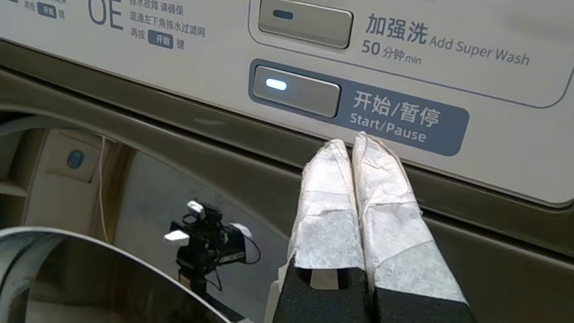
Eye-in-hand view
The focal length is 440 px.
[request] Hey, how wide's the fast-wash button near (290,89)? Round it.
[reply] 1 cm
